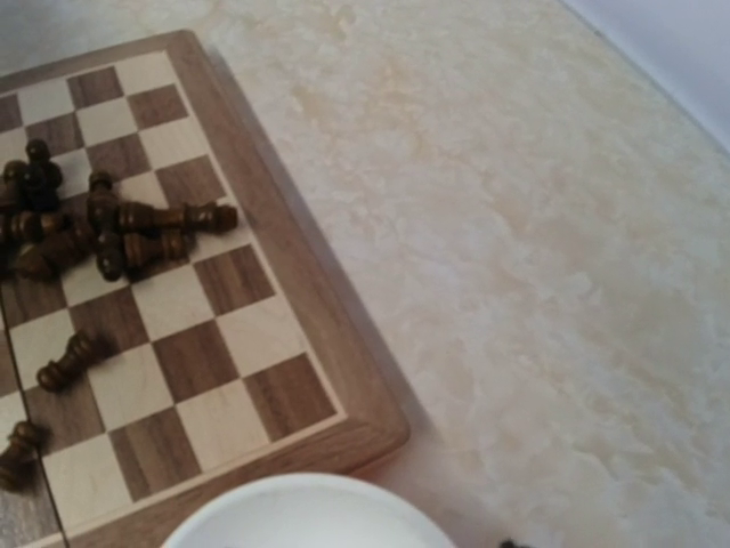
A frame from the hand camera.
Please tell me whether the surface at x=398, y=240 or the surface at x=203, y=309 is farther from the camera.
surface at x=398, y=240
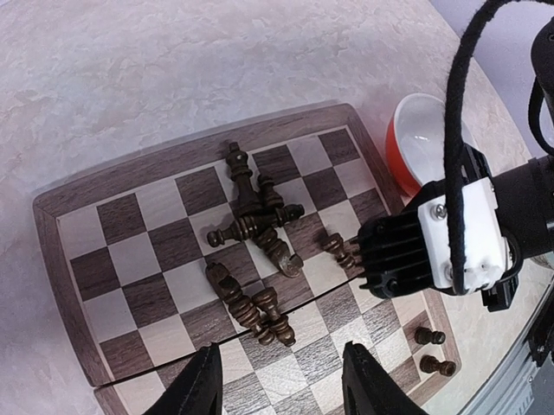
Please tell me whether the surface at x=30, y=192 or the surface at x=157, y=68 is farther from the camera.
surface at x=157, y=68
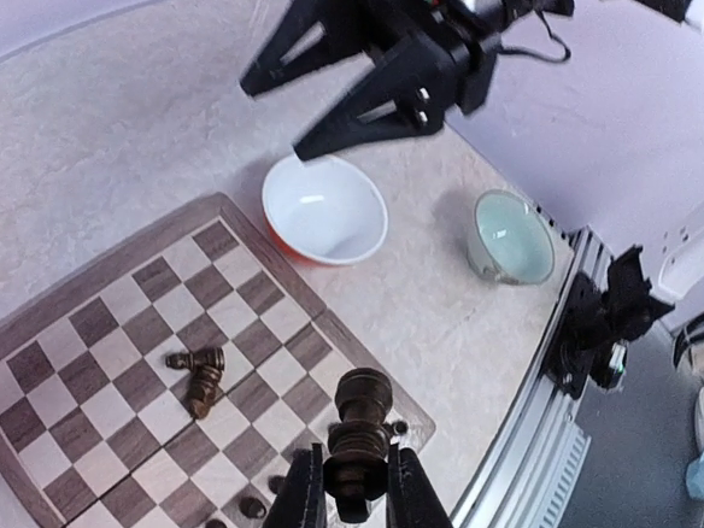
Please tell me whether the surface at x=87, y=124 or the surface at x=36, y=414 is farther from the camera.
surface at x=87, y=124
